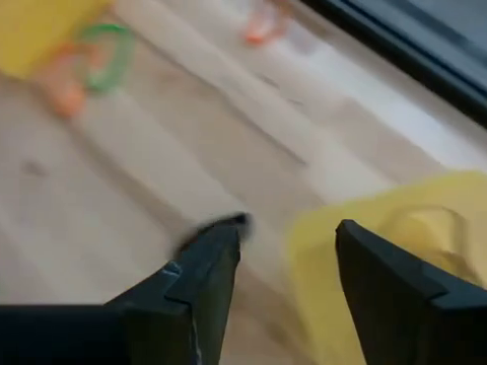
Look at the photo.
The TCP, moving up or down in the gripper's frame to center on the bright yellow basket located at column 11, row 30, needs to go 8 cm up.
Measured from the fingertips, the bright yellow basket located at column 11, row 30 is 30 cm away.
